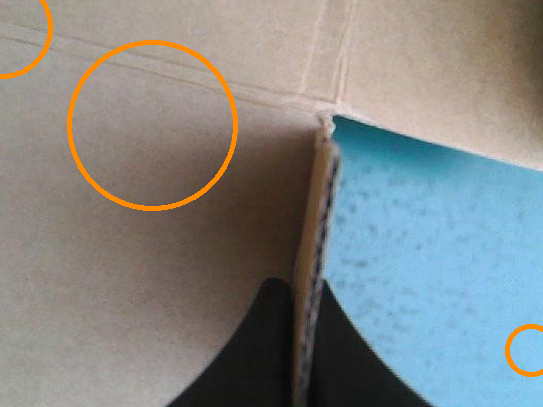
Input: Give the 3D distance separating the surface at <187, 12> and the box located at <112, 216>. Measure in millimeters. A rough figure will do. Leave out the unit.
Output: 70
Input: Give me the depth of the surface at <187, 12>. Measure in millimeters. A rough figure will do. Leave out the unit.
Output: 166
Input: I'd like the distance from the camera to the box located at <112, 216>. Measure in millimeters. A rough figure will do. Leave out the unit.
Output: 167
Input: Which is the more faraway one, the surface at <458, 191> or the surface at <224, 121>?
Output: surface at <458, 191>
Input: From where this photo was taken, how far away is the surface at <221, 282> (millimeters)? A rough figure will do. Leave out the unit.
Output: 178
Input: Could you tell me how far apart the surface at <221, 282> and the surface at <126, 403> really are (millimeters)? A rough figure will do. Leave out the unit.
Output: 49
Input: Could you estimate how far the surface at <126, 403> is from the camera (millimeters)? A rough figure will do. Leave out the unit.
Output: 175
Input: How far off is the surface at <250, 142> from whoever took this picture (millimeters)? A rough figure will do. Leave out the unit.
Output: 174
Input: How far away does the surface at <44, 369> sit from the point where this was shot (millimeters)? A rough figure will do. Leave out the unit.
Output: 166
